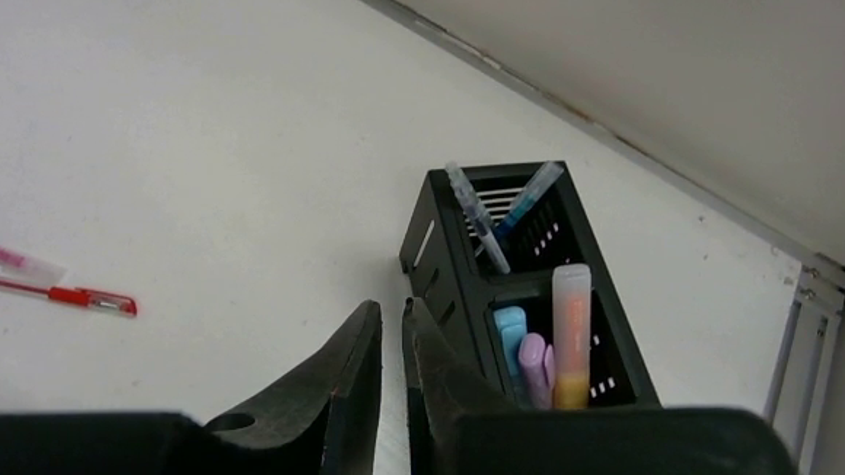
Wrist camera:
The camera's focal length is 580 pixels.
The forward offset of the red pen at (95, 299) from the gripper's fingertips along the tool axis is 17 cm.
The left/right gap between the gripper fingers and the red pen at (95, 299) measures 24 cm to the left.
